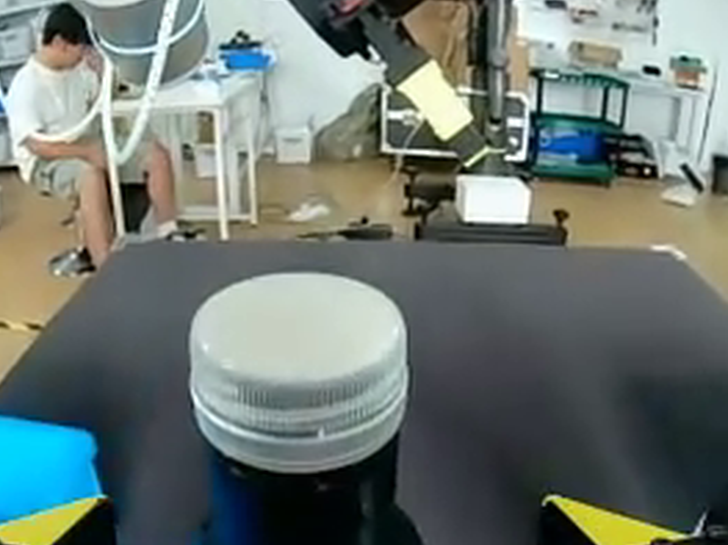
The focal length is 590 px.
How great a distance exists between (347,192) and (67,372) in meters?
2.978

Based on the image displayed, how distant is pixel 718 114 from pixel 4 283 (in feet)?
16.543

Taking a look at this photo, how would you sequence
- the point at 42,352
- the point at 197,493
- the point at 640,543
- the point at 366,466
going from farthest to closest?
1. the point at 42,352
2. the point at 197,493
3. the point at 366,466
4. the point at 640,543

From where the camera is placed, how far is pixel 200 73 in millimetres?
2255

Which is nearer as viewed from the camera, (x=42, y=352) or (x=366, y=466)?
(x=366, y=466)

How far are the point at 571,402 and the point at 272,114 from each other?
3.997 metres

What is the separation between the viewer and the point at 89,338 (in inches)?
18.04

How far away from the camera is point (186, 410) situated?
0.380m

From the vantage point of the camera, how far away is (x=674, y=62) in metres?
3.919

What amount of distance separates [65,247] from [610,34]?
3945mm

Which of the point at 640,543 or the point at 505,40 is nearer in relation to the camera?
the point at 640,543

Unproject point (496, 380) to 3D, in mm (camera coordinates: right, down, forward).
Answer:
(100, 81, 428)

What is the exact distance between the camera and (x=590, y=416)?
387mm

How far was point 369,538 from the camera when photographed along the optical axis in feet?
0.349

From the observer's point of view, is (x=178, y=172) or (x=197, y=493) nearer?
(x=197, y=493)

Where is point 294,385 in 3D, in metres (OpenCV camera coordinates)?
(-0.010, 0.017, 0.087)

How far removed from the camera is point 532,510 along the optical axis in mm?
309

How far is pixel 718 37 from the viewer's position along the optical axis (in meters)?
3.826

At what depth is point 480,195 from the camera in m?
2.477

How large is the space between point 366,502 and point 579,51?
4502mm

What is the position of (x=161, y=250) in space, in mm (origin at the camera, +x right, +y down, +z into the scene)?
(-226, -26, 631)

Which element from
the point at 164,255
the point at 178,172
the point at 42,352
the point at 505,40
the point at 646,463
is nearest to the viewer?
the point at 646,463

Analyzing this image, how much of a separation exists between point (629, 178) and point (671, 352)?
3.843 metres
